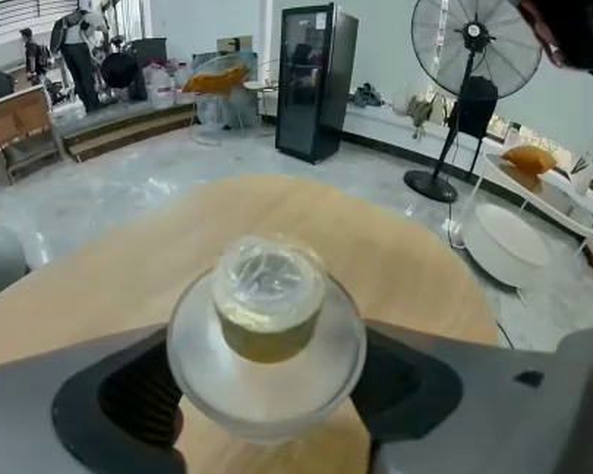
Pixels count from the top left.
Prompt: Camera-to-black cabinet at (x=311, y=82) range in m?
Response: 1.27

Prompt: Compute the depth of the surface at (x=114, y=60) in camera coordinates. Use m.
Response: 1.72

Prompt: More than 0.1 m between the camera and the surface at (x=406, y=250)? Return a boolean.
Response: true

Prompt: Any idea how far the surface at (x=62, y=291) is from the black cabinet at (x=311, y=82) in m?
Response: 1.60

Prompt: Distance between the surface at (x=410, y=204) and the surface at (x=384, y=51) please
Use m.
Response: 1.49

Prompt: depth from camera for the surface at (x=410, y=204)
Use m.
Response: 1.37

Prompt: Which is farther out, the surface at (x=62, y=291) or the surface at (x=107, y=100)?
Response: surface at (x=107, y=100)

